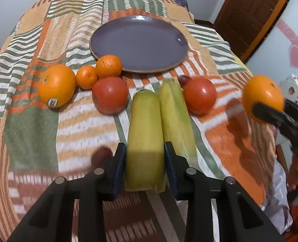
Find the depth of the yellow-green corn cob located at (145, 137). -> 11.1 cm.
Find the depth of pixel (190, 175). -> 7.5 cm.
Find the depth of the empty purple plate located at (139, 43). -> 22.9 cm.
Find the depth of pixel (169, 194). -> 11.9 cm.
Find the depth of pixel (169, 225). -> 10.7 cm.
Find the depth of pixel (91, 160). -> 13.4 cm.
Which one is less deep in the scene, pixel (115, 22) or pixel (233, 90)? -> Pixel (233, 90).
How far does pixel (175, 193) lie from the point of view of this shot? -> 7.1 cm.
